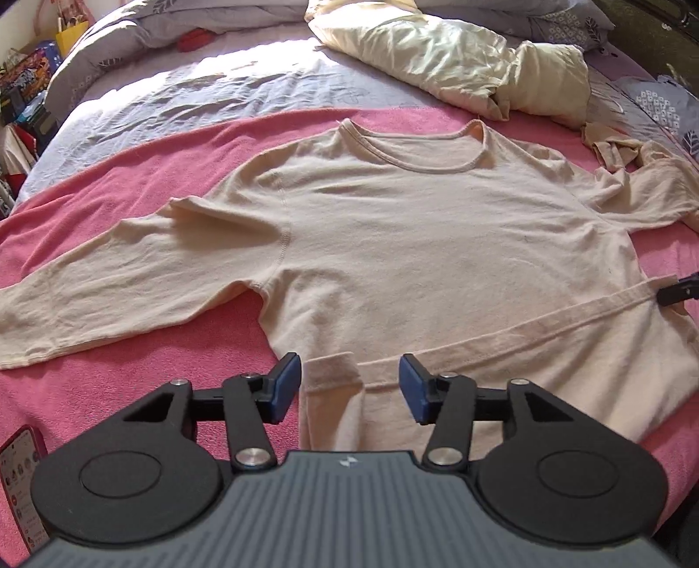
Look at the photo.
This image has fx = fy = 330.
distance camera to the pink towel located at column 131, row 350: 198mm
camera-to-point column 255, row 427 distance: 71mm
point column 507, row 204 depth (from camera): 290mm
